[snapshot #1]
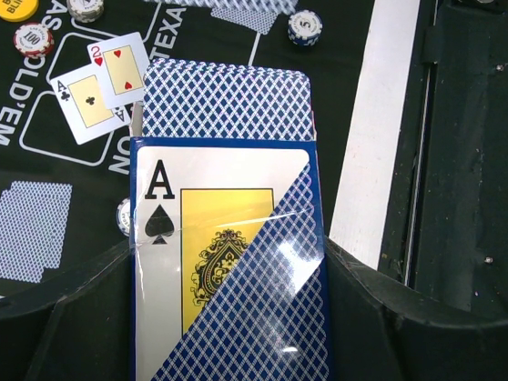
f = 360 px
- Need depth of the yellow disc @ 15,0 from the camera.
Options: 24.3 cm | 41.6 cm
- 41.6 cm
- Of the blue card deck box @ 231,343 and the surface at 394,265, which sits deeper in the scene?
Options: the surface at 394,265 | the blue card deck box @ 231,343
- the surface at 394,265
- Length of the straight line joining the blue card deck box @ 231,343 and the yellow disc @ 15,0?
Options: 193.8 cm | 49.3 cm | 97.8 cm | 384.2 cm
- 49.3 cm
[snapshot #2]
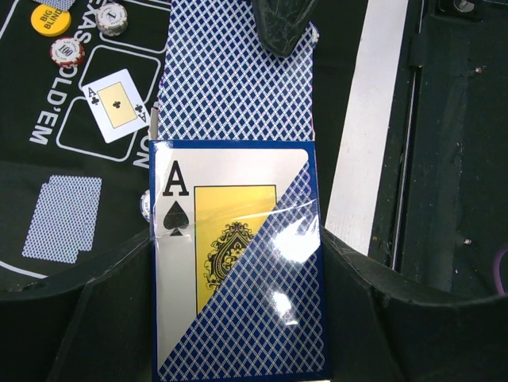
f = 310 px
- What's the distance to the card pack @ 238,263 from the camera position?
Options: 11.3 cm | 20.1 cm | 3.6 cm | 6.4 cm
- 11.3 cm
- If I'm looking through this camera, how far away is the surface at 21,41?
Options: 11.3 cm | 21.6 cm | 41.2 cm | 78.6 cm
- 41.2 cm
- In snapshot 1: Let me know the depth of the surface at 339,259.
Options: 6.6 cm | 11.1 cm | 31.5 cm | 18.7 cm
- 11.1 cm
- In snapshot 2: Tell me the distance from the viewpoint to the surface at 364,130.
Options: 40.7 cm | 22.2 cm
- 40.7 cm
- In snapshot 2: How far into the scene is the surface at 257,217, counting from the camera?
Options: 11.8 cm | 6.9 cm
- 11.8 cm
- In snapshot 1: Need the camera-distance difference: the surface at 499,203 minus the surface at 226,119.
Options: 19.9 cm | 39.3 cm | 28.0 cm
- 28.0 cm
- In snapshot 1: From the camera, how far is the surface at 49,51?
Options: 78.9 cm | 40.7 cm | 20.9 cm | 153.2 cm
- 40.7 cm
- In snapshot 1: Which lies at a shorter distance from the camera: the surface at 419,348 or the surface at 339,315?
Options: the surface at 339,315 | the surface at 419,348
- the surface at 419,348
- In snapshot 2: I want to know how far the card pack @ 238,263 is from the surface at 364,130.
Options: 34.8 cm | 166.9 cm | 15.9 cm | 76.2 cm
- 34.8 cm
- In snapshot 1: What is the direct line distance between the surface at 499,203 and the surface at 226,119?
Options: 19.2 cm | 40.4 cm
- 40.4 cm
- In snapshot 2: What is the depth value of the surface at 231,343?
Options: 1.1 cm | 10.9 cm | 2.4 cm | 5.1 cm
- 10.9 cm
